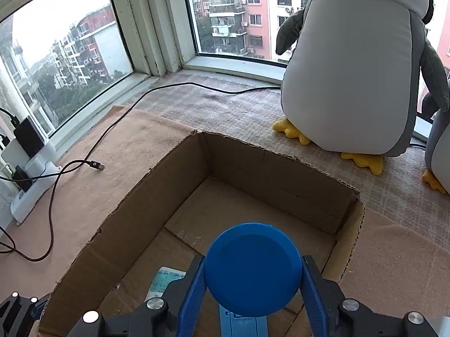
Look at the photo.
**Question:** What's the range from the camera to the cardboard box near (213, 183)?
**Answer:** 24.2 centimetres.

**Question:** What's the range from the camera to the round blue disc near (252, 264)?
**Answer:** 10.5 centimetres.

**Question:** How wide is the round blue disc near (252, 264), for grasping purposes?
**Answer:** 4.7 centimetres.

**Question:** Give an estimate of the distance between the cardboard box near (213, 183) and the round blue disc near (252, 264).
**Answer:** 15.2 centimetres.

